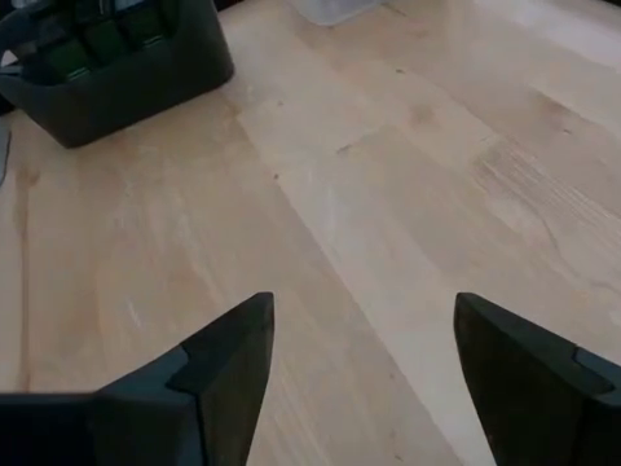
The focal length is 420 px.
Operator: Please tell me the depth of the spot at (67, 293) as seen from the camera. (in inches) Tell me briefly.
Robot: Depth: 11.1 inches.
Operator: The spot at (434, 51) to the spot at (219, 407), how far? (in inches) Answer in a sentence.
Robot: That's roughly 13.8 inches.
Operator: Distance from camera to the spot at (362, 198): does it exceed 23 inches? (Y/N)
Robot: N
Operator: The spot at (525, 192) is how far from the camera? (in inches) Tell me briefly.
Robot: Close to 9.4 inches.
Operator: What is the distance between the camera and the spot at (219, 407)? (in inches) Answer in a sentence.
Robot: It's roughly 2.6 inches from the lens.
